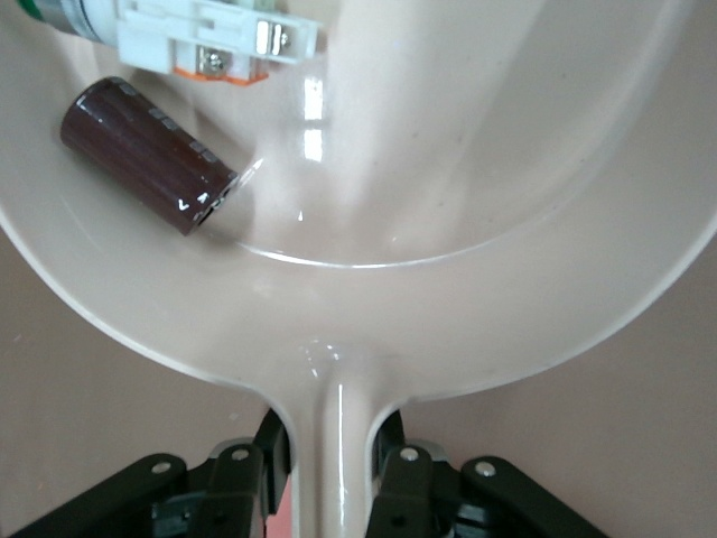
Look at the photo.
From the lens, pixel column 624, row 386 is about 12 in away.
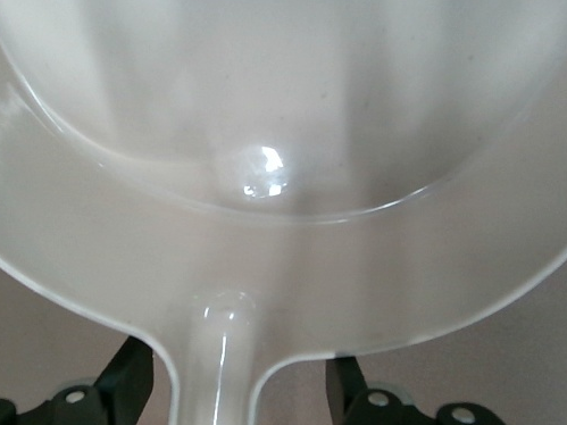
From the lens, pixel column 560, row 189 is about 5 in away.
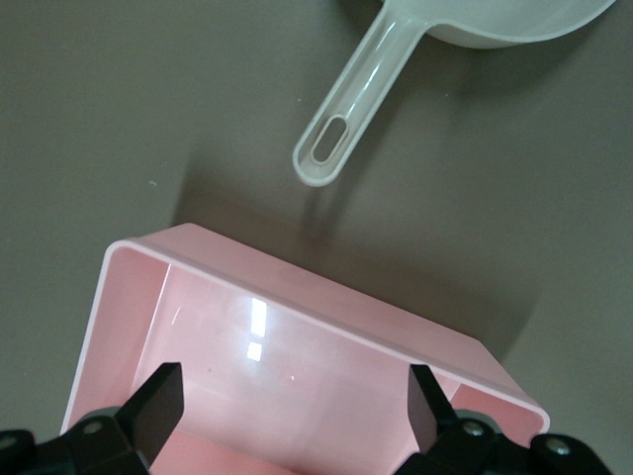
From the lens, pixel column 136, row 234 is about 14 in away.
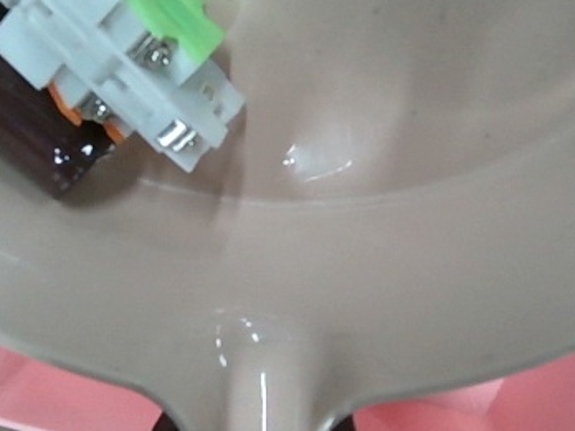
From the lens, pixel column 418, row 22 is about 6 in away.
